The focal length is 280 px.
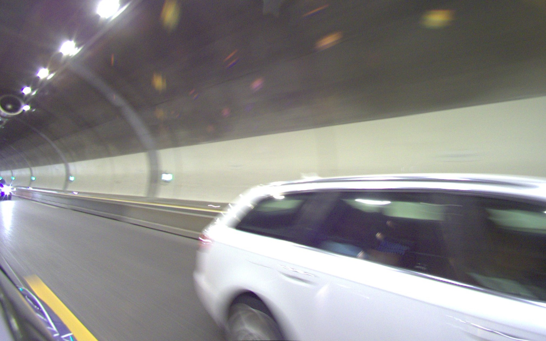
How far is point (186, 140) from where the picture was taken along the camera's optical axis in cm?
1569

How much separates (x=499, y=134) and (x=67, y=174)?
124 feet

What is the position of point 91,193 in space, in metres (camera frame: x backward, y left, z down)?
(-24.35, 15.18, 2.01)

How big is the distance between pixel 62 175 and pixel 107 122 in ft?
60.7

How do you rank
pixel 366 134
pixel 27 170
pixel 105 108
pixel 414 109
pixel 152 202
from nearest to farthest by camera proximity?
pixel 414 109, pixel 366 134, pixel 152 202, pixel 105 108, pixel 27 170

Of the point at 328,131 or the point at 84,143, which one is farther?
the point at 84,143

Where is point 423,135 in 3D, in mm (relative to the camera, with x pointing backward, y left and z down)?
(-8177, -4451, -969)

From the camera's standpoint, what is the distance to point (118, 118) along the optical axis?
18.6 meters

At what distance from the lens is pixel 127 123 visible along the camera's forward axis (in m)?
18.6

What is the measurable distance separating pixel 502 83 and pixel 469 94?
2.14 feet

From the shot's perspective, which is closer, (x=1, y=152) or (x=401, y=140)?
(x=401, y=140)

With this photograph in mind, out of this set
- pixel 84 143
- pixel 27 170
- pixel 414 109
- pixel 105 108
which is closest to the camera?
pixel 414 109

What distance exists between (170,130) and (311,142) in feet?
30.0

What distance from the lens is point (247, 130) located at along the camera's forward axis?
12.5 metres

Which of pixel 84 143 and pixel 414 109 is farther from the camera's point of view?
pixel 84 143

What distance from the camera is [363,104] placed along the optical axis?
29.4 ft

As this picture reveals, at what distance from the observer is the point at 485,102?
23.3 ft

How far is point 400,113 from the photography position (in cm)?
844

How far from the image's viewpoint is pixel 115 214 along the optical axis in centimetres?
937

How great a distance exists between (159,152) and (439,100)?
15502 millimetres

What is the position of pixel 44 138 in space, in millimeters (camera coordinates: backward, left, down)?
(-30810, 24310, -3280)

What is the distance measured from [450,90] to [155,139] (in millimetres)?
15722

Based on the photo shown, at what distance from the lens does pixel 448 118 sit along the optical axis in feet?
25.3
